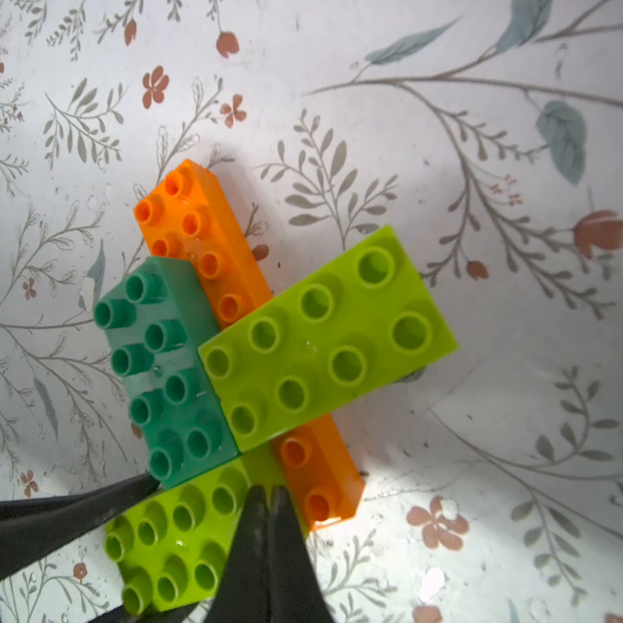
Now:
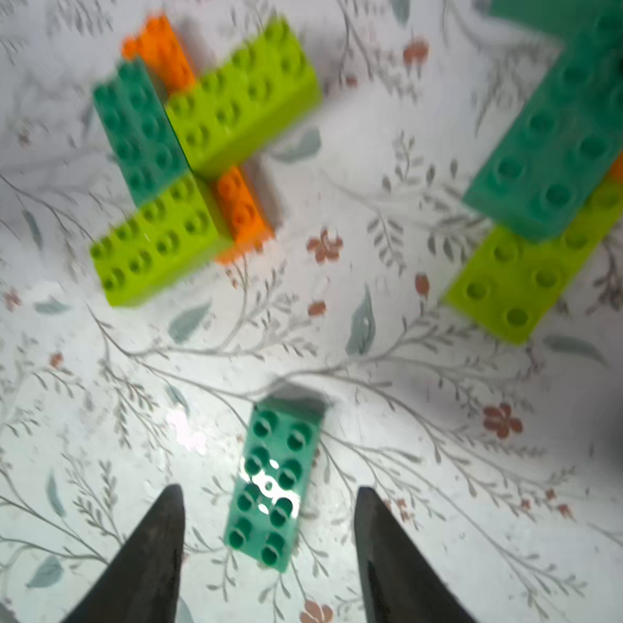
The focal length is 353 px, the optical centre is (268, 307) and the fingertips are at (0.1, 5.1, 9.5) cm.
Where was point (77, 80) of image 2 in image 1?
[83, 222]
